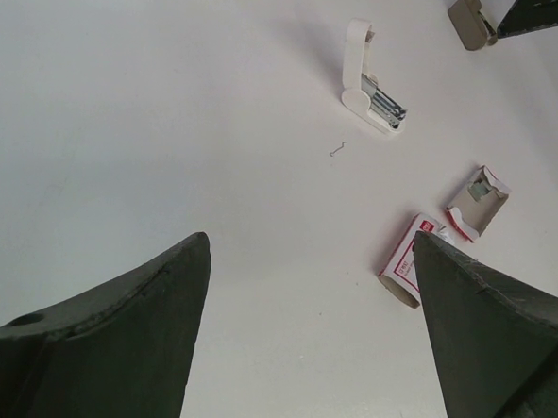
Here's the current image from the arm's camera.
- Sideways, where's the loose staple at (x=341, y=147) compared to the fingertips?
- Right: 22 millimeters.
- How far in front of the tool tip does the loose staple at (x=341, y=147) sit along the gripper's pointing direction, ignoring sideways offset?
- 163 millimeters.
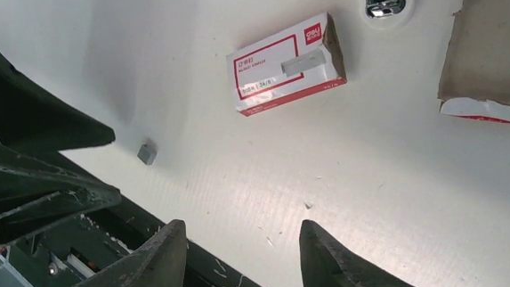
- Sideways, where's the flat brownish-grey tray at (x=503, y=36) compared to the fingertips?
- Right: 121 millimeters.
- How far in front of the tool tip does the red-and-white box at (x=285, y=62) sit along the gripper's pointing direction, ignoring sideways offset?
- 108 millimeters.
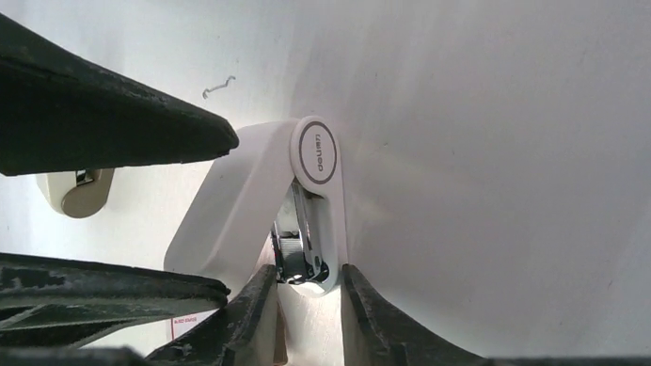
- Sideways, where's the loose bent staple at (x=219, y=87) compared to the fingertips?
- Left: 40 millimeters.
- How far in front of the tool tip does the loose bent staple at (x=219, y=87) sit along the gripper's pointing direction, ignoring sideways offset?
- 81 millimeters.
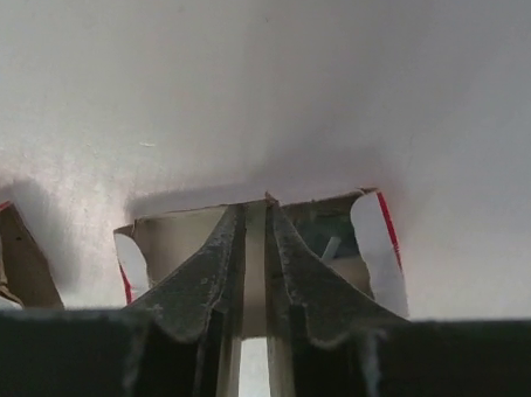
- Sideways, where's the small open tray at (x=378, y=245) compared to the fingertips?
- Right: 37 millimeters.
